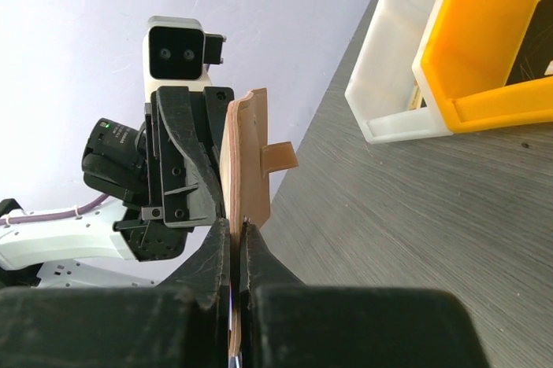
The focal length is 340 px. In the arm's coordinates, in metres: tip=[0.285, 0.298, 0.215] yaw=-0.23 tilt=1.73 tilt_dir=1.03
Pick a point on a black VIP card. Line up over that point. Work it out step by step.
Black VIP card: at (547, 51)
Where the gripper would land: (547, 356)
Offset right in the image ≈ 0.151 m
Offset up in the image ≈ 0.148 m
Image right, in the arm's axes = (cos(yaw), sin(yaw)) = (cos(-0.23), sin(-0.23)) = (0.974, -0.228)
Image up, in the arm's axes = (-sin(yaw), cos(yaw)) = (0.228, 0.974)
Move = offset right · image right + offset up · image up = 0.151 · (0.974, -0.228) + 0.148 · (0.228, 0.974) = (0.181, 0.110) m
New position = tip + move = (0.285, 0.298) + (0.181, 0.110) = (0.466, 0.408) m
Distance to move = √(0.181² + 0.110²) = 0.212 m
Lined up before moving (within 0.02 m)? 0.212 ≥ 0.02, so no
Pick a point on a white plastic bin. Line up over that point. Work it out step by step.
White plastic bin: at (378, 93)
Where the gripper would land: (547, 356)
Offset right in the image ≈ 0.061 m, after correcting for the viewing angle (in raw pixels, the point is left of the landing spot)
Offset up in the image ≈ 0.268 m
Image right, in the arm's axes = (cos(yaw), sin(yaw)) = (cos(-0.23), sin(-0.23)) = (0.974, -0.228)
Image up, in the arm's axes = (-sin(yaw), cos(yaw)) = (0.228, 0.974)
Move = offset right · image right + offset up · image up = 0.061 · (0.974, -0.228) + 0.268 · (0.228, 0.974) = (0.121, 0.247) m
New position = tip + move = (0.285, 0.298) + (0.121, 0.247) = (0.406, 0.545) m
Distance to move = √(0.121² + 0.247²) = 0.275 m
Lined up before moving (within 0.02 m)? 0.275 ≥ 0.02, so no
